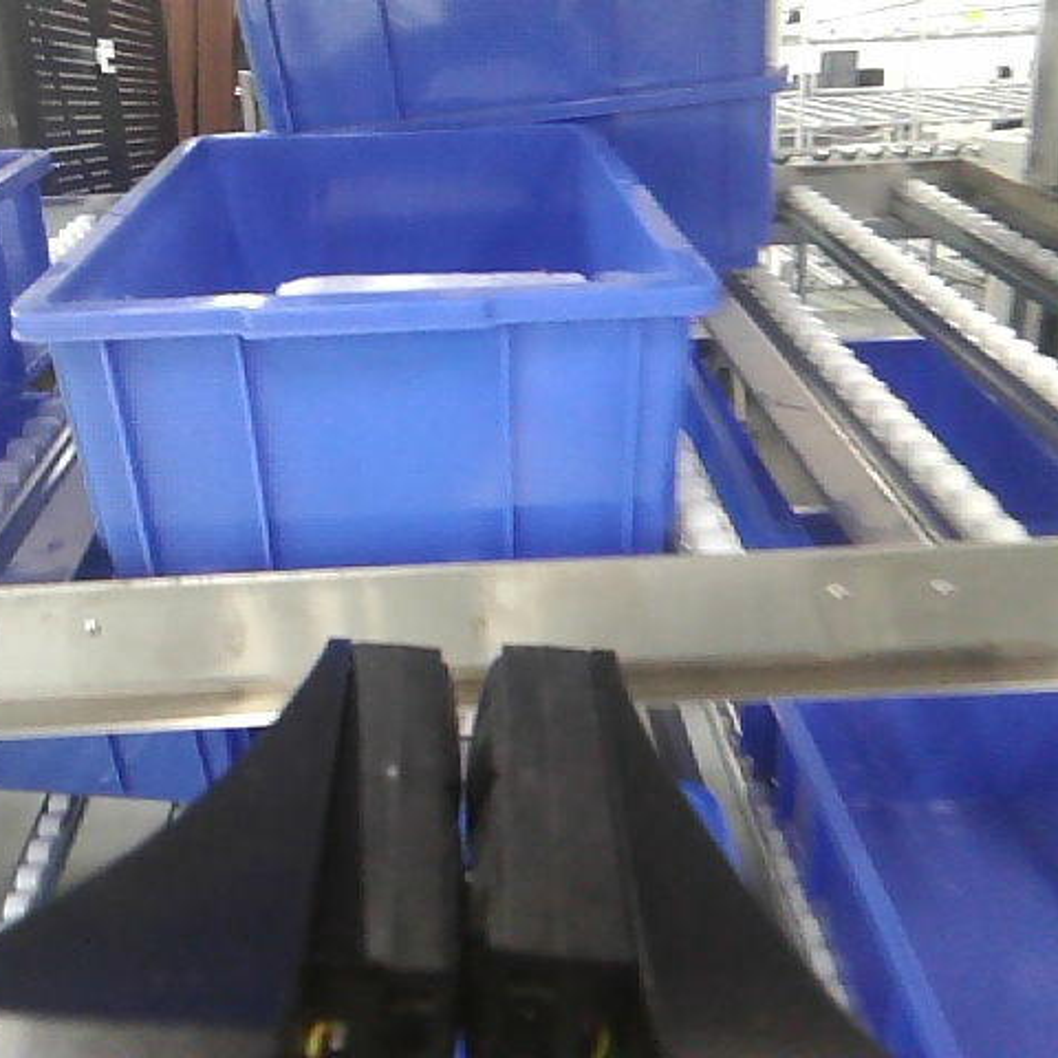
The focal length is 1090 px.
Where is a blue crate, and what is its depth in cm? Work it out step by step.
Position in the image: (263, 428)
Edges: (55, 361), (687, 333)
Size in the image = sqrt((687 - 55)**2 + (361 - 333)**2) = 633 px
Real size ~ 31.4 cm
Distance = focal length * real size / size in the image = 1090 * 31.4 / 633 = 54.1 cm
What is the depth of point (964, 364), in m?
0.919
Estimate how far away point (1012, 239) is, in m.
1.129
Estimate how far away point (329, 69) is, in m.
0.918
